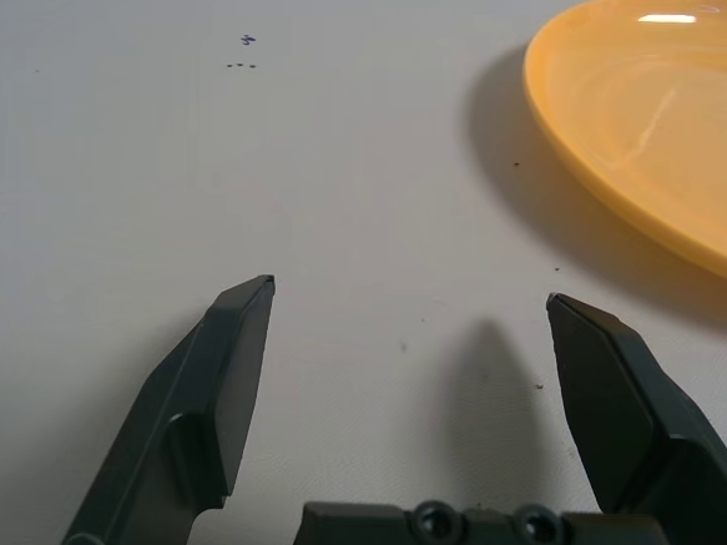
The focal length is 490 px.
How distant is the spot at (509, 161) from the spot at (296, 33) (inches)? 5.4 inches
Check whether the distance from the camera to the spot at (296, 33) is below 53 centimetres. yes
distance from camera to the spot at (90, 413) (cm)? 13.7 centimetres
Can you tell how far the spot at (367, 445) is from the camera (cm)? 13.2 centimetres
